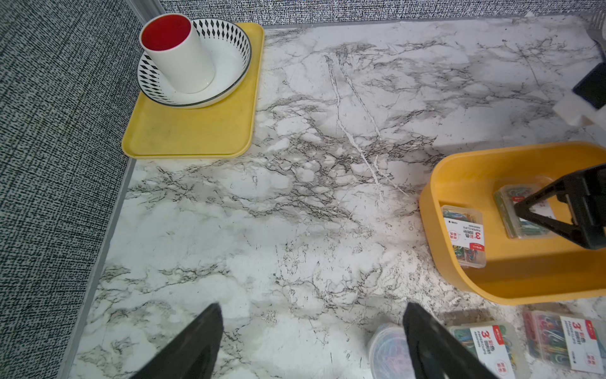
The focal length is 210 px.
the red-lined white cup width estimate (centimeters) ... 8
est. distance the deep yellow-orange plastic tub located at (535, 270) to the red-lined white cup located at (169, 38) (centimeters) ... 61
camera range to the yellow tray located at (209, 132) (centimeters) ... 36
more remote of the red-lined white cup and the deep yellow-orange plastic tub ... red-lined white cup
